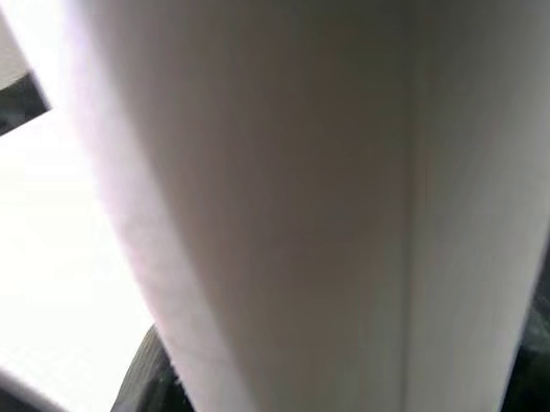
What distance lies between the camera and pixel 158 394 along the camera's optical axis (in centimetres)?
6.2

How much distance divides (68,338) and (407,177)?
130mm

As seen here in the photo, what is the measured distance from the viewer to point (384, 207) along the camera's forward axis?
47mm

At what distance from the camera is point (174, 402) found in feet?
0.207

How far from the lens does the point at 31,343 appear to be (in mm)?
138

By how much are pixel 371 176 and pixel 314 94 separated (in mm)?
11

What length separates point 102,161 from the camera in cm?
5.6

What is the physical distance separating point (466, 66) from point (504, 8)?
0.046 ft

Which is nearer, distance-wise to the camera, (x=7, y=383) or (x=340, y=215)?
(x=340, y=215)

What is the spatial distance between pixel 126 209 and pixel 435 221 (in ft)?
0.132

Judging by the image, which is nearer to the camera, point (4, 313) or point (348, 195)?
point (348, 195)

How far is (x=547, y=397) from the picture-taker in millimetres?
58

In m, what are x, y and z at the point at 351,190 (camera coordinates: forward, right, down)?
(0.046, 0.008, -0.002)

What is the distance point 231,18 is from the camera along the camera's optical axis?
0.038 meters

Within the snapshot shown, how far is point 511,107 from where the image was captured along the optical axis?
0.228ft

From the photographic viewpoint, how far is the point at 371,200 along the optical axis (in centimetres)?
4.6

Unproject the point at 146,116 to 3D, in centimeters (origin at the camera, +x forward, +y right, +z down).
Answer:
(4.6, -1.4, -1.0)

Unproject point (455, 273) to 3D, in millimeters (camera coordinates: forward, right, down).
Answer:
(56, 24, 9)

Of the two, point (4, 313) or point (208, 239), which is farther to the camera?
point (4, 313)

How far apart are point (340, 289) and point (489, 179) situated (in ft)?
0.099

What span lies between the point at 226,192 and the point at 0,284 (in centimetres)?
15.2
